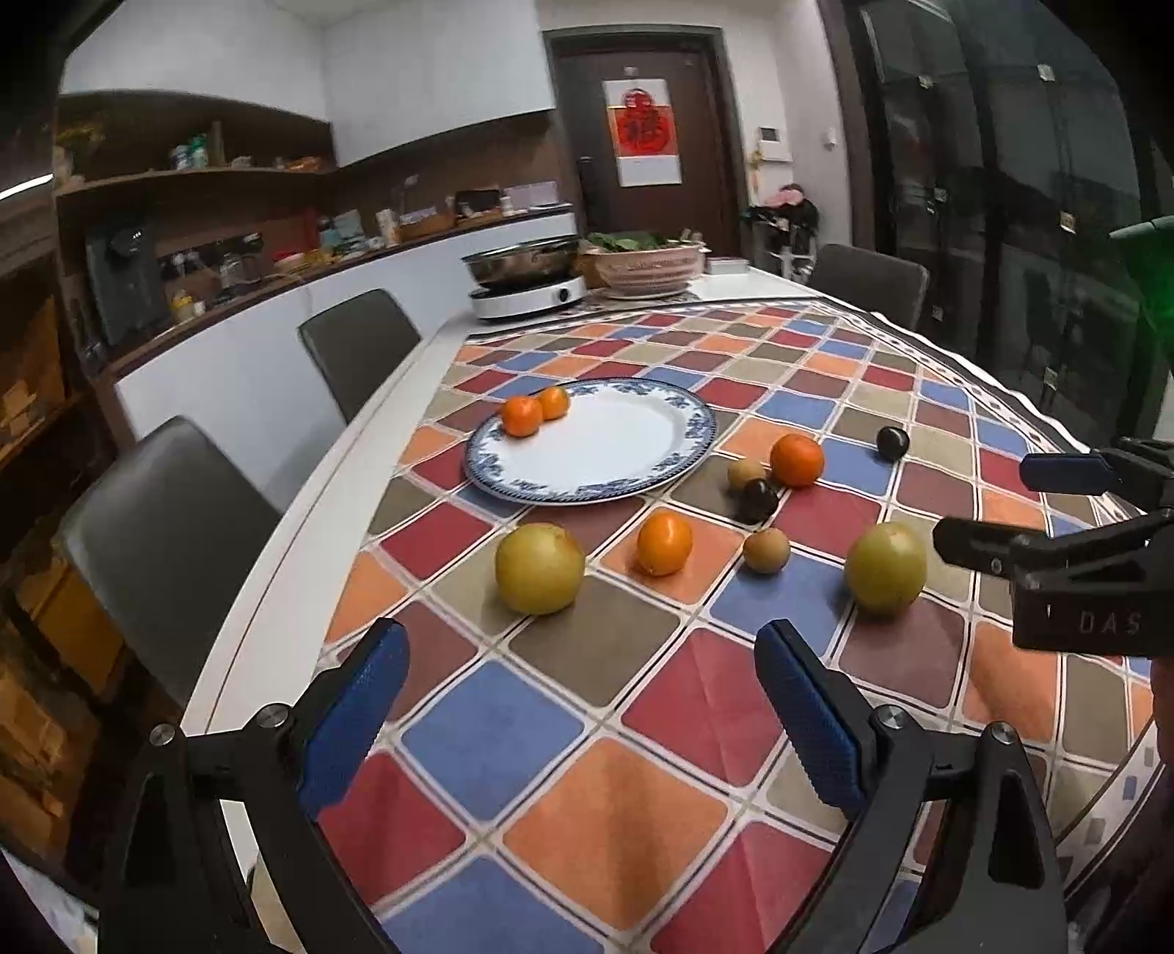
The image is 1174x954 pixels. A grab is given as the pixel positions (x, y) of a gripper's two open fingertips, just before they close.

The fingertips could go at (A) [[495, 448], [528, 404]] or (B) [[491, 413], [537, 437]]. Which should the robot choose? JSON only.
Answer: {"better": "B", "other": "off_balance"}

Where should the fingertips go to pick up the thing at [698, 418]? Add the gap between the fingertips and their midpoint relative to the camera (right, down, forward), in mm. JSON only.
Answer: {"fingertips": [[461, 451], [553, 424]], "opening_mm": 87, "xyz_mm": [-68, -56, 403]}

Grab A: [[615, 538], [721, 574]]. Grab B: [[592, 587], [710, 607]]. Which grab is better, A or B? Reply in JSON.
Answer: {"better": "A", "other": "misses"}

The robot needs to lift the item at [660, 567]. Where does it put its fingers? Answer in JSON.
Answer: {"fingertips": [[630, 543], [703, 568]]}

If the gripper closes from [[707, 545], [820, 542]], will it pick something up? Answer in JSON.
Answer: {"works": false, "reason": "slips"}

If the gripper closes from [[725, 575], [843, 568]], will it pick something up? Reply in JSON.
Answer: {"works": false, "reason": "slips"}

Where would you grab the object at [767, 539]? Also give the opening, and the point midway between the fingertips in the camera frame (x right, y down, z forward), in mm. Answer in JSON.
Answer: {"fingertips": [[704, 557], [823, 565]], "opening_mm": 71, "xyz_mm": [104, 36, 240]}

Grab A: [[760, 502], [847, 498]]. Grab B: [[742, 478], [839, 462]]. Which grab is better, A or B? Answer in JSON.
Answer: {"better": "B", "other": "misses"}

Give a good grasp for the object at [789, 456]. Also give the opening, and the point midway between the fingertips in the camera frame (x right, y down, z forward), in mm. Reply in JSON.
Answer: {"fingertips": [[753, 470], [834, 470]], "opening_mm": 63, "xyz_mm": [154, -21, 301]}

